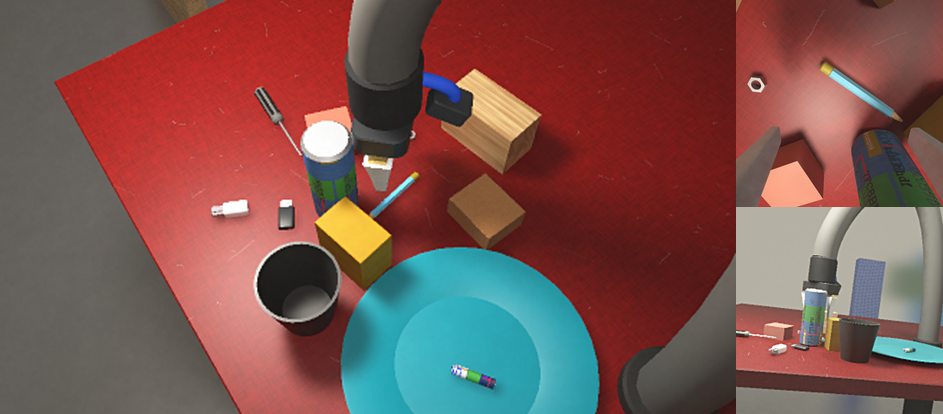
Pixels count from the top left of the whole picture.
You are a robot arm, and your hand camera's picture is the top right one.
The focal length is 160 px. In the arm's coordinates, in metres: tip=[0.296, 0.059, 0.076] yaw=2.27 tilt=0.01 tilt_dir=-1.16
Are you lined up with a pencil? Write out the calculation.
Pencil: at (859, 91)
Spot straight below the gripper: (840, 100)
Gap right in the picture ~ 0.016 m
Gap up in the picture ~ 0.013 m
Picture right, in the arm's axes = (cos(yaw), sin(yaw)) = (cos(2.27), sin(2.27)) = (-0.644, 0.765)
Picture up, in the arm's axes = (-sin(yaw), cos(yaw)) = (-0.765, -0.644)
Move = gap right * picture right + gap up * picture up = 0.016 * (-0.644, 0.765) + 0.013 * (-0.765, -0.644) = (-0.020, 0.004) m
New position = tip + move = (0.296, 0.059) + (-0.020, 0.004) = (0.276, 0.063) m
Length of the move = sqrt((-0.020)**2 + 0.004**2) = 0.02040 m
Lined up (within 0.02 m)? 0.02040 >= 0.02, so no
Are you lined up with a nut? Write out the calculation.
Nut: at (754, 87)
Spot straight below the gripper: (840, 100)
Gap right in the picture ~ -0.078 m
Gap up in the picture ~ 0.013 m
Picture right, in the arm's axes = (cos(yaw), sin(yaw)) = (cos(2.27), sin(2.27)) = (-0.644, 0.765)
Picture up, in the arm's axes = (-sin(yaw), cos(yaw)) = (-0.765, -0.644)
Move = gap right * picture right + gap up * picture up = -0.078 * (-0.644, 0.765) + 0.013 * (-0.765, -0.644) = (0.040, -0.068) m
New position = tip + move = (0.296, 0.059) + (0.040, -0.068) = (0.336, -0.009) m
Length of the move = sqrt(0.040**2 + (-0.068)**2) = 0.079 m
Lined up (within 0.02 m)? 0.079 >= 0.02, so no
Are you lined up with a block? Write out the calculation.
Block: at (794, 177)
Spot straight below the gripper: (840, 100)
Gap right in the picture ~ -0.042 m
Gap up in the picture ~ -0.065 m
Picture right, in the arm's axes = (cos(yaw), sin(yaw)) = (cos(2.27), sin(2.27)) = (-0.644, 0.765)
Picture up, in the arm's axes = (-sin(yaw), cos(yaw)) = (-0.765, -0.644)
Move = gap right * picture right + gap up * picture up = -0.042 * (-0.644, 0.765) + (-0.065) * (-0.765, -0.644) = (0.077, 0.010) m
New position = tip + move = (0.296, 0.059) + (0.077, 0.010) = (0.373, 0.069) m
Length of the move = sqrt(0.077**2 + 0.010**2) = 0.078 m
Lined up (within 0.02 m)? 0.078 >= 0.02, so no
